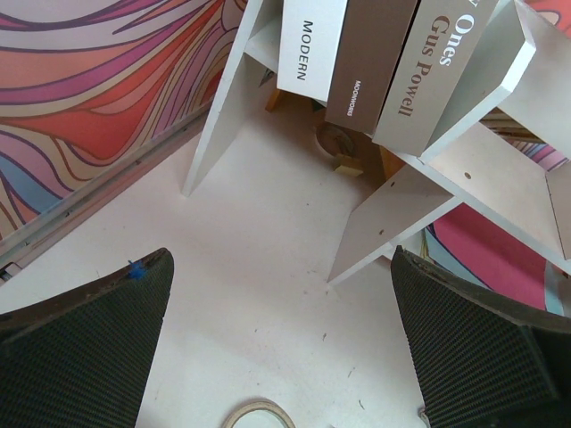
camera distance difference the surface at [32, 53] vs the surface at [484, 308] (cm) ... 20.4
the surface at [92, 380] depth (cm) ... 8.7
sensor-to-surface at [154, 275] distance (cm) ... 12.7
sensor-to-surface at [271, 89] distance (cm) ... 68.6
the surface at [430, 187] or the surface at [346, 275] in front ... surface at [430, 187]
